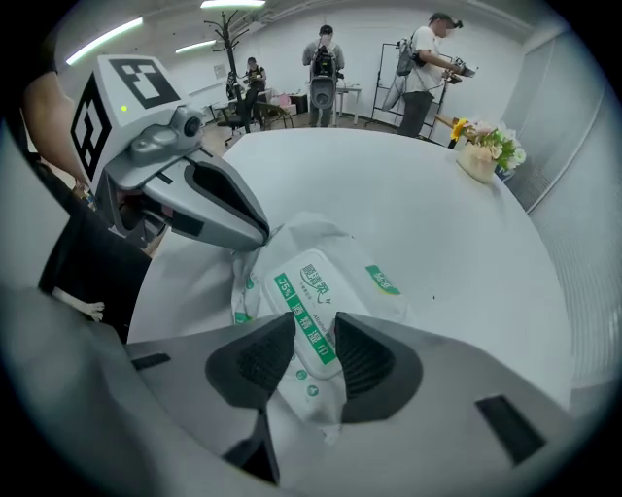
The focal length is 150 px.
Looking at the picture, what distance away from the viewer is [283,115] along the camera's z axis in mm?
2022

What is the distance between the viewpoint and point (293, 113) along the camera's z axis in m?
3.519
